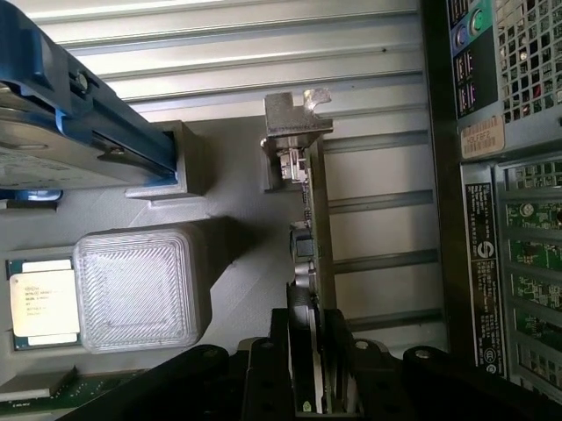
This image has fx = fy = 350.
### Give me the range from the camera to pixel 339,328. (in millimetres) Reply in plain English.
By my estimate, pixel 339,328 is 124 mm from the camera.

### does pixel 503,285 exceed 400 mm in distance from the camera
No.

### Find which of the gpu at 316,237 and pixel 142,361 lies farther from the camera. Reply in plain English.
Measured from the camera, the farther of the gpu at 316,237 and pixel 142,361 is pixel 142,361.

### Checking: how far is pixel 369,255 from the gpu at 316,237 (millimetres)? Reply in plain English.
Between pixel 369,255 and the gpu at 316,237, the distance is 95 mm.

### distance pixel 90,186 and pixel 503,285
(in millimetres) Reply in plain English.
Pixel 90,186 and pixel 503,285 are 256 mm apart.

### In this picture, how far from the camera is pixel 264,77 (millimetres)? Reply in plain English.
Along the camera's viewing axis, pixel 264,77 is 224 mm out.

### How far is pixel 369,255 from me, looking through this camera (millimetres)? Reply in plain English.
The camera is separated from pixel 369,255 by 225 mm.

### What distance is pixel 254,257 from the camera at (millimetres)? Reply in plain English.
The z-distance from the camera to pixel 254,257 is 218 mm.

